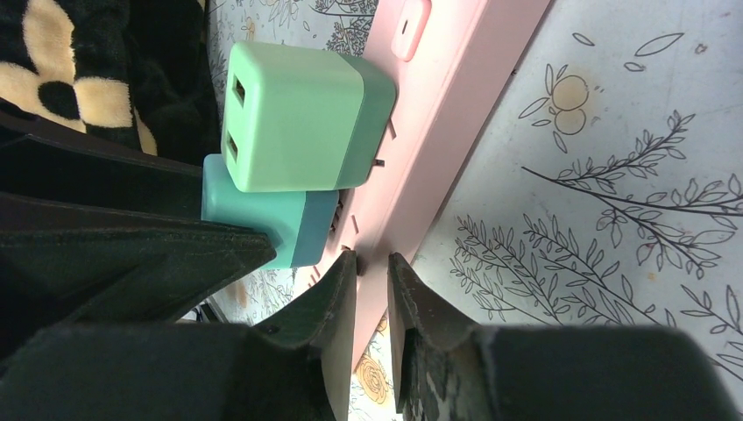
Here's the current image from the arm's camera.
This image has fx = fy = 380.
Shifting the pink power strip which way, left or right in the camera view, would widen the horizontal gap between it and the teal plug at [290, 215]?
Answer:
right
If the picture were flipped upside down, would the teal plug be below the pink power strip?
Answer:
no
If the teal plug's image x-coordinate (increasing rightward) were mistakenly reported using the pink power strip's, would the value be too small or too large?
Answer:
too large
If you crop this photo from the bottom edge upward, is the pink power strip the last of the two to be cut away, compared with the teal plug?
Answer:
yes
